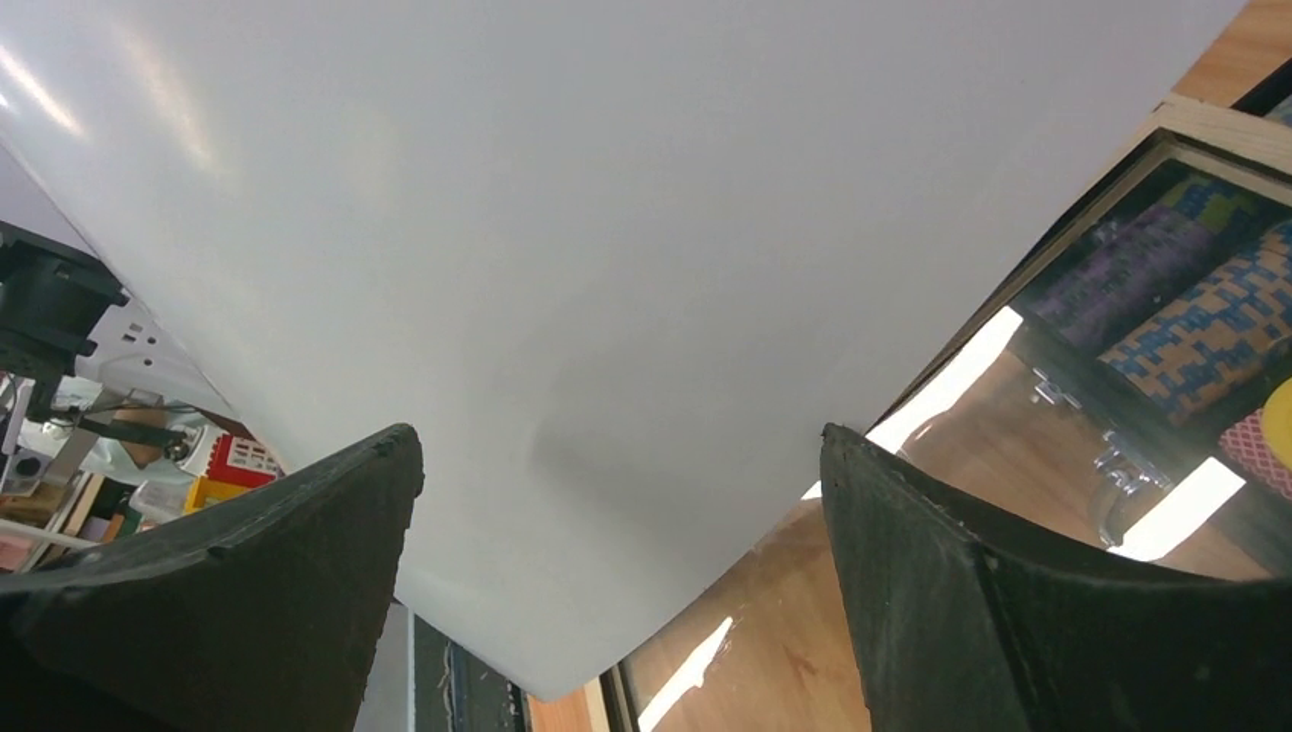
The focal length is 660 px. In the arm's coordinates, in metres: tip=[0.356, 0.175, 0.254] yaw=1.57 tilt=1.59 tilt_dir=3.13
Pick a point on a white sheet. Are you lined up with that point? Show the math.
White sheet: pixel (604, 235)
Going straight down, the gripper lands at: (717, 507)
Gap right in the image ≈ 0.014 m (as if seen from straight overhead; perspective puts the point's pixel left of the landing spot)
Gap up in the image ≈ 0.044 m
Image right, in the arm's axes = (cos(yaw), sin(yaw)) = (cos(1.57), sin(1.57)) = (0.001, 1.000)
Image up, in the arm's axes = (-sin(yaw), cos(yaw)) = (-1.000, 0.001)
Move = gap right × image right + gap up × image up = 0.014 × (0.001, 1.000) + 0.044 × (-1.000, 0.001) = (-0.044, 0.014) m
Goal = tip + move = (0.356, 0.175) + (-0.044, 0.014) = (0.312, 0.189) m
Distance to move = √((-0.044)² + 0.014²) = 0.046 m
Lined up (within 0.02 m)? 0.046 ≥ 0.02, so no
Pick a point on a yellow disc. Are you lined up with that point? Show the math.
Yellow disc: pixel (1276, 420)
Going straight down, the gripper lands at: (717, 507)
Gap right in the image ≈ 0.136 m
Gap up in the image ≈ 0.054 m
Image right, in the arm's axes = (cos(yaw), sin(yaw)) = (cos(1.57), sin(1.57)) = (0.001, 1.000)
Image up, in the arm's axes = (-sin(yaw), cos(yaw)) = (-1.000, 0.001)
Move = gap right × image right + gap up × image up = 0.136 × (0.001, 1.000) + 0.054 × (-1.000, 0.001) = (-0.054, 0.136) m
Goal = tip + move = (0.356, 0.175) + (-0.054, 0.136) = (0.302, 0.311) m
Distance to move = √((-0.054)² + 0.136²) = 0.146 m
Lined up (within 0.02 m)? 0.146 ≥ 0.02, so no
